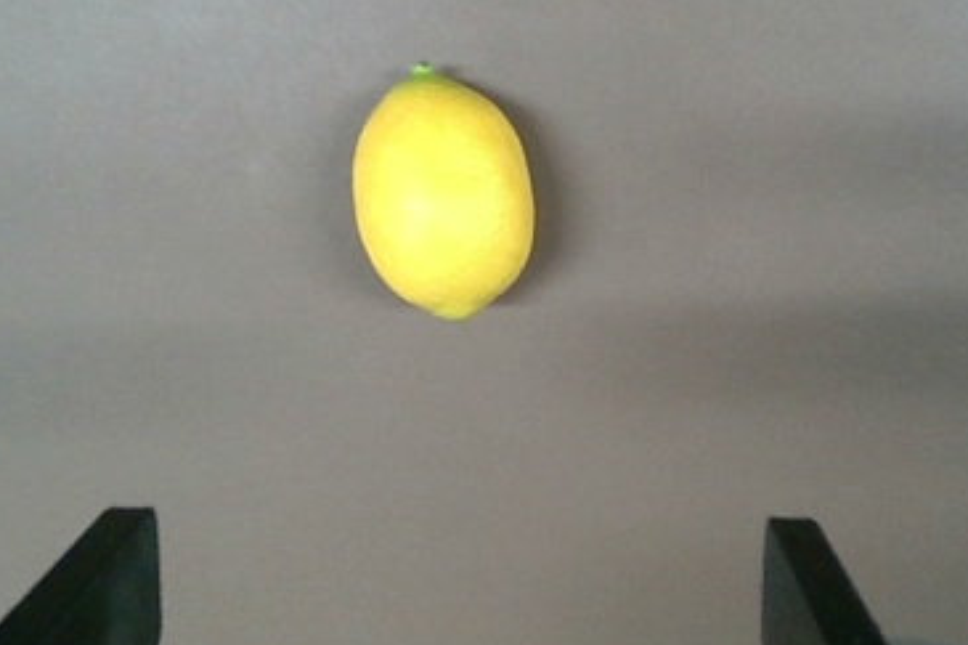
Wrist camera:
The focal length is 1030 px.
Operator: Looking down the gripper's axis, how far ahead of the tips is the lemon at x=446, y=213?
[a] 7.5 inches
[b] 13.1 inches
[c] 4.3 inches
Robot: [a] 7.5 inches
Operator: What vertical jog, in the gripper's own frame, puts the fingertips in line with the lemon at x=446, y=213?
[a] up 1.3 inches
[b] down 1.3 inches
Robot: [a] up 1.3 inches
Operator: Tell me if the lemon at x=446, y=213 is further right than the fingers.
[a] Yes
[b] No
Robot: [b] No
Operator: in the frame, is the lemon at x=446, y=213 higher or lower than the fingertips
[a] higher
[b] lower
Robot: [a] higher
